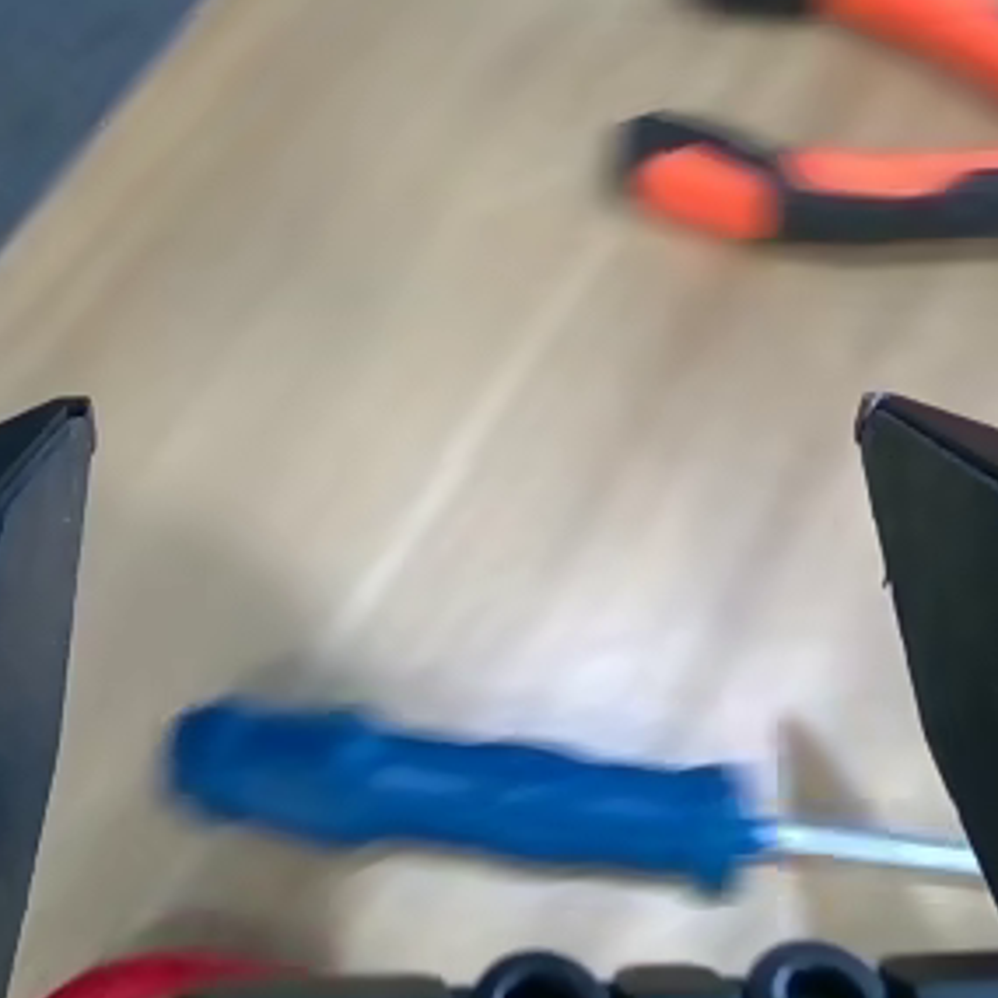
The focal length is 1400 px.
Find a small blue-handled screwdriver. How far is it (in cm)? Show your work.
Position in the image: (327, 775)
Edges: (566, 866), (582, 759)
Apparent size = √((582 − 566)² + (866 − 759)²) = 108 px
Physical size ≈ 1.6 cm
Distance = focal length × physical size ÷ apparent size = 1400 × 1.6 ÷ 108 = 20.7 cm
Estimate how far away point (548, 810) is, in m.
0.210
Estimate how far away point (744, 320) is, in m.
0.258
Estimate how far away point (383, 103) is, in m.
0.286
